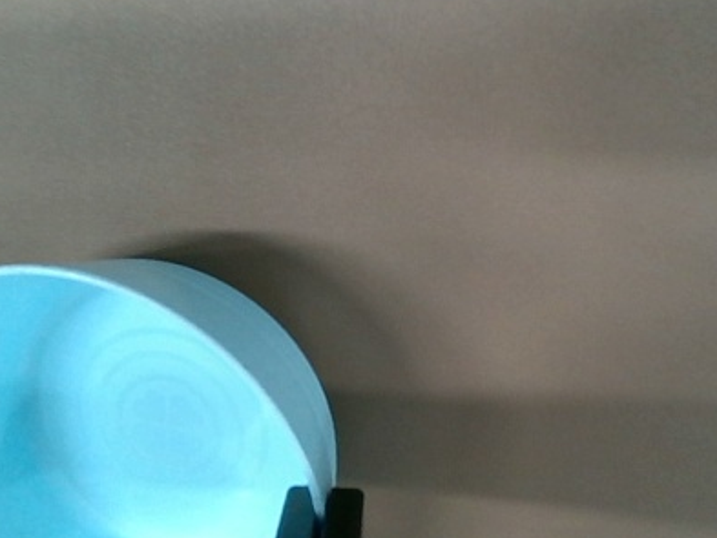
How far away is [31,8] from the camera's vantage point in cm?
16.7

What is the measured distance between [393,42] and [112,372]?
11.3 centimetres

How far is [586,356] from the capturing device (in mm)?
166

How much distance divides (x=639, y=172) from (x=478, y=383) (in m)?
0.06

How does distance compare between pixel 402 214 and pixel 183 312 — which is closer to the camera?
pixel 183 312

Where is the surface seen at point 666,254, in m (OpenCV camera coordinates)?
(0.068, -0.003, 0.153)

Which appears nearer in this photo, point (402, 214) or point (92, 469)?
point (402, 214)

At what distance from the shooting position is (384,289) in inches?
6.77

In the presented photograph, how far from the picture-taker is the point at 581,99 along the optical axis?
0.477 feet

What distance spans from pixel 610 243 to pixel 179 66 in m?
0.11

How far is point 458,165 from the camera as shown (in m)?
0.16

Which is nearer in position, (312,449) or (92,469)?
(312,449)

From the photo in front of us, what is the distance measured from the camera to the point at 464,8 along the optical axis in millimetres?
144

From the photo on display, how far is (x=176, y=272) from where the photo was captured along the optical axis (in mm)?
172

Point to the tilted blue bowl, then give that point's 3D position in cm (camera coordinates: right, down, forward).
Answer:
[79, 444], at (-7.8, 4.9, 19.8)

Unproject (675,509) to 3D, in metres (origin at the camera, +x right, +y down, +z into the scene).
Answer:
(0.081, 0.061, 0.176)

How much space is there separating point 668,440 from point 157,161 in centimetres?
14.2

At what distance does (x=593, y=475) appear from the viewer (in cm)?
17.7
